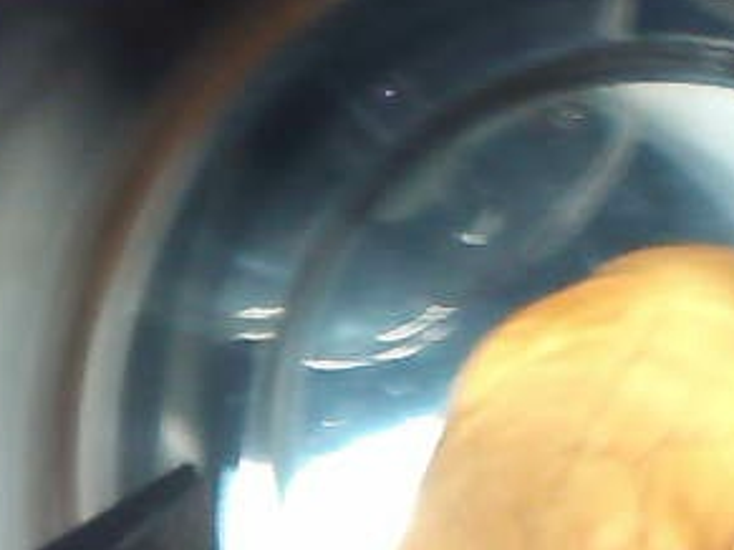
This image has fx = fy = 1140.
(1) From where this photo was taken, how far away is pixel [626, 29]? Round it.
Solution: Looks like 8 in.
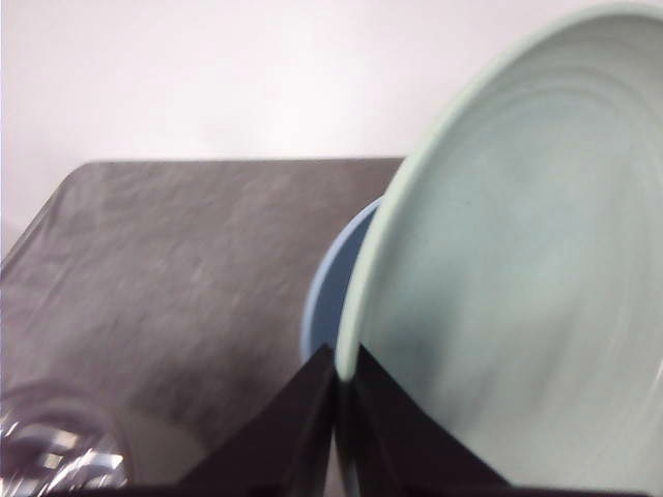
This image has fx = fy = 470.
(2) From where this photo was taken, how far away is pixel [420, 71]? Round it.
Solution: Looks like 19 in.
